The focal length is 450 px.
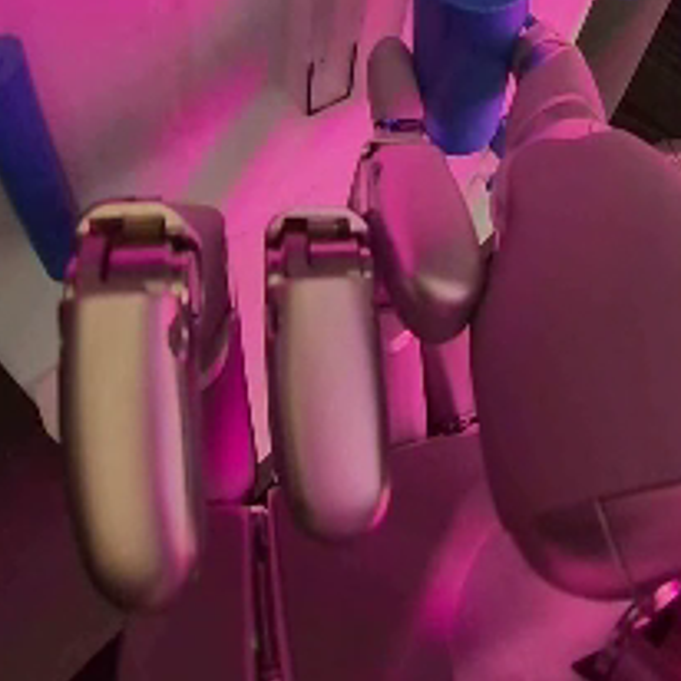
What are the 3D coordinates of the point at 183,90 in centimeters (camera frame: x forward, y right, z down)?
(11.6, -4.7, -5.1)

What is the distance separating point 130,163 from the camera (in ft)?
0.396

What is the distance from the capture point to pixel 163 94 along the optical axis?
0.112 metres

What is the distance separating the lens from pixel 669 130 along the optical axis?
1168 millimetres

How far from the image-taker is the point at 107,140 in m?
0.111

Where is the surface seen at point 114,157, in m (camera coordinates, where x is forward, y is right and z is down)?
(0.116, -0.065, -0.035)

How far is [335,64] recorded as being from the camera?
129mm

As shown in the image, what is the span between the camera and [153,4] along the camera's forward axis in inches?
3.67

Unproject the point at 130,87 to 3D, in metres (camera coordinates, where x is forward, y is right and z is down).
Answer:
(0.105, -0.058, -0.047)

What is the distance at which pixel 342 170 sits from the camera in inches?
7.57

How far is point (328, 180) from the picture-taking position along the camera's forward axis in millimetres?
190

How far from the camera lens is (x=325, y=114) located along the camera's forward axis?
0.160 meters
